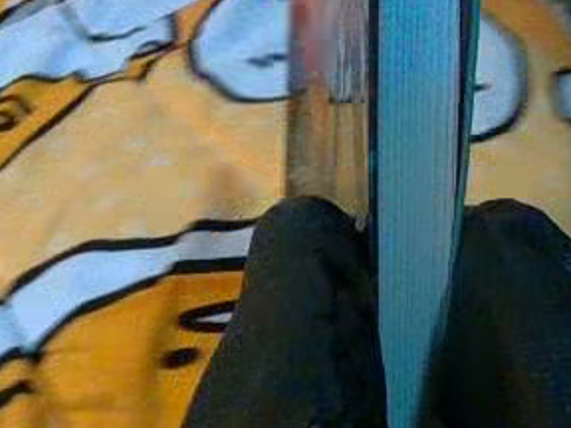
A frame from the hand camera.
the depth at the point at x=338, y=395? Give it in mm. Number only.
62
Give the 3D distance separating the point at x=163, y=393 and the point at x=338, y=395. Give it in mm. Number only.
206
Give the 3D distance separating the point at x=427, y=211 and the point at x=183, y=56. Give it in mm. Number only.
383
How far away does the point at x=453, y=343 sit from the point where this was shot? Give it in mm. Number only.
73
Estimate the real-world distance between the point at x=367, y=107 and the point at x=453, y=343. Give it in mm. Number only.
23
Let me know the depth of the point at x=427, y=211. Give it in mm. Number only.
72
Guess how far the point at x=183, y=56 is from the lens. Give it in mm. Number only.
439
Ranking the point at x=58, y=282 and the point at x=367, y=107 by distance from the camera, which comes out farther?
point at x=58, y=282
